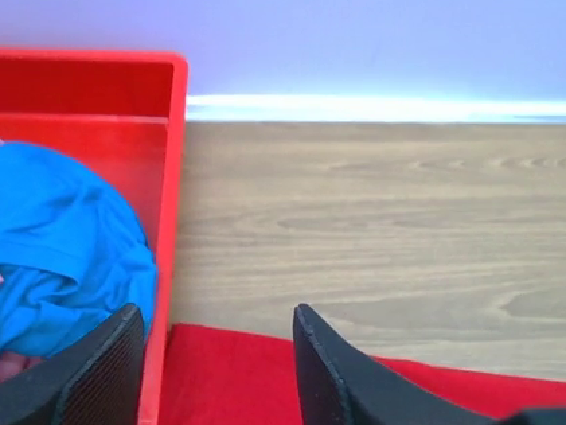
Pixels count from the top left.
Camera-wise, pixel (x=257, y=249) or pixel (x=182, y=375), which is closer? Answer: pixel (x=182, y=375)
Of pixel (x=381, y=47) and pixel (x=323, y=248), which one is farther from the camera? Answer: pixel (x=381, y=47)
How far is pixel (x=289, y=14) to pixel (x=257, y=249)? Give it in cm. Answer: roughly 23.9 centimetres
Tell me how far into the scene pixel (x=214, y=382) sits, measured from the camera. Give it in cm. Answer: roughly 40.9 centimetres
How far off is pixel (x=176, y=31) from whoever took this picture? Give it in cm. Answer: roughly 54.5 centimetres
